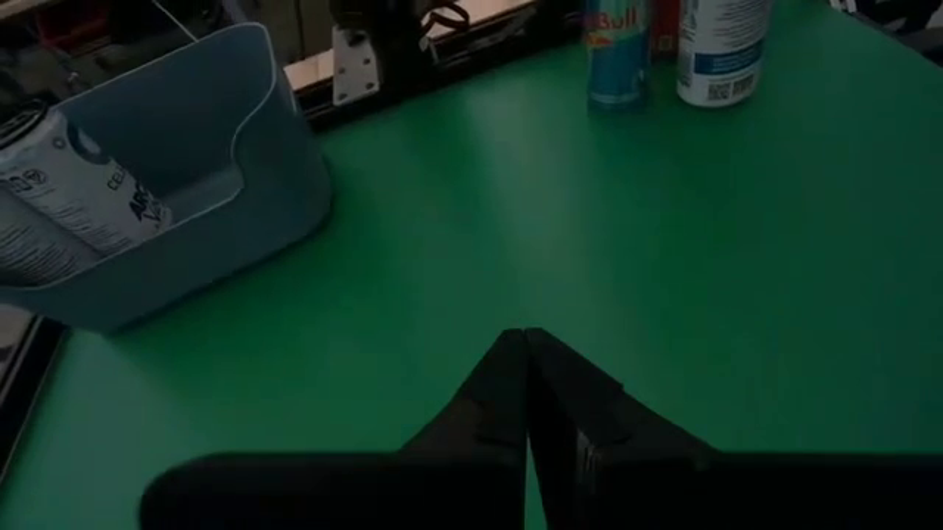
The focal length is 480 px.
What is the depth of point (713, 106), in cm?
36.1
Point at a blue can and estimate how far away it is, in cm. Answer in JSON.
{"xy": [616, 53], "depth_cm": 35.3}
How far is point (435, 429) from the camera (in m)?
0.063
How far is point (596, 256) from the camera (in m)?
0.317
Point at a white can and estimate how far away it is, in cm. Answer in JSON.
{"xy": [724, 43], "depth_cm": 32.4}
